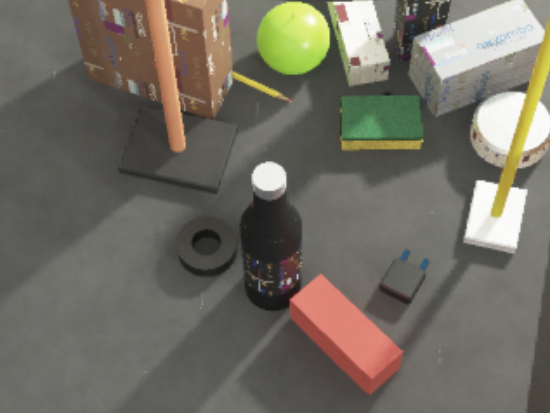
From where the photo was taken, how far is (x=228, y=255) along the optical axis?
1263 millimetres

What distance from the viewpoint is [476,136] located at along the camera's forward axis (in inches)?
52.00

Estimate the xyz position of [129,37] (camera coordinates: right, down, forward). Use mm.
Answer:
(-161, -187, 1286)

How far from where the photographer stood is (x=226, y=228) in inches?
50.36

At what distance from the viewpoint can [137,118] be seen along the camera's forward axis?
1.354m

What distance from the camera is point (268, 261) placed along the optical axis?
1.148 m

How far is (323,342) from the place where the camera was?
3.978 feet

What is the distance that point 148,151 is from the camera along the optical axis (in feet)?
4.372

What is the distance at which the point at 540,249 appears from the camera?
128.5 cm

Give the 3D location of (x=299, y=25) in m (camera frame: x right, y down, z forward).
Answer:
(0.027, -0.205, 1.339)
